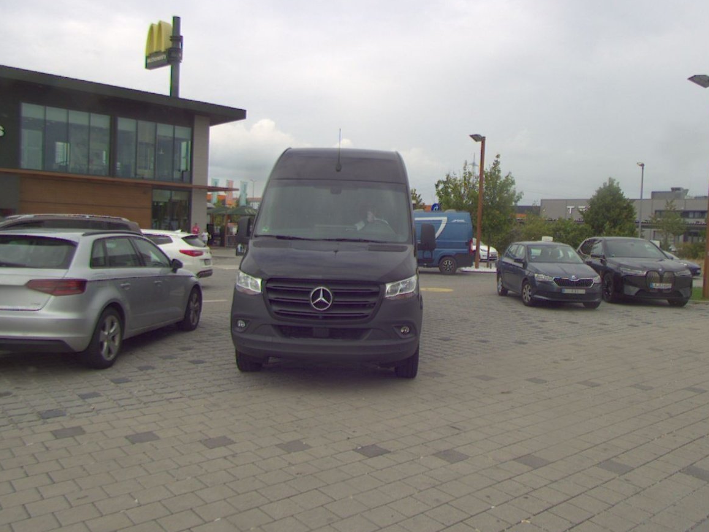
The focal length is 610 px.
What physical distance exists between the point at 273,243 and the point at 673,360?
17.8 feet

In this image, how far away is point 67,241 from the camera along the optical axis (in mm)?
6434

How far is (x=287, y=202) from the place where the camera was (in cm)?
808

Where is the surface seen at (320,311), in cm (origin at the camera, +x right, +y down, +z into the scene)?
(-32, 40, 570)

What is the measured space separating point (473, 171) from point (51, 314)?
25.8m

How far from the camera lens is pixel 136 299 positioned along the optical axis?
7.16m

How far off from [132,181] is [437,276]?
24621 millimetres

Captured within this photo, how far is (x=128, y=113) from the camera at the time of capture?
127ft

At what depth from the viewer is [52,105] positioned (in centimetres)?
3602

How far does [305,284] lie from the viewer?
5718mm

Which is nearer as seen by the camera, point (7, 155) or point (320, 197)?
point (320, 197)

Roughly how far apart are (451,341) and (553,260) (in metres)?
6.10

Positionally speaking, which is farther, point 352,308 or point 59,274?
point 59,274

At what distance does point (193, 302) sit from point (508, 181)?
2154 centimetres

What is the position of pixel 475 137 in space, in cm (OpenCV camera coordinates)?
(562, -574, 2795)

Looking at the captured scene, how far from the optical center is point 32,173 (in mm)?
35499

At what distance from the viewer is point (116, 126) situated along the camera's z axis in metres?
38.2

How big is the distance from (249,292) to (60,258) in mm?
2013

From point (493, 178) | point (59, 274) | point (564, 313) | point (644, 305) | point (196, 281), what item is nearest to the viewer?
point (59, 274)

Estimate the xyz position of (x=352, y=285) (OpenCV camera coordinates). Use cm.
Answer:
(-2, 18, 573)

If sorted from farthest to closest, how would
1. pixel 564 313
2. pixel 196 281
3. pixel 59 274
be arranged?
1. pixel 564 313
2. pixel 196 281
3. pixel 59 274

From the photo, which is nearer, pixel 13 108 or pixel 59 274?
pixel 59 274

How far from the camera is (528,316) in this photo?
11643 mm
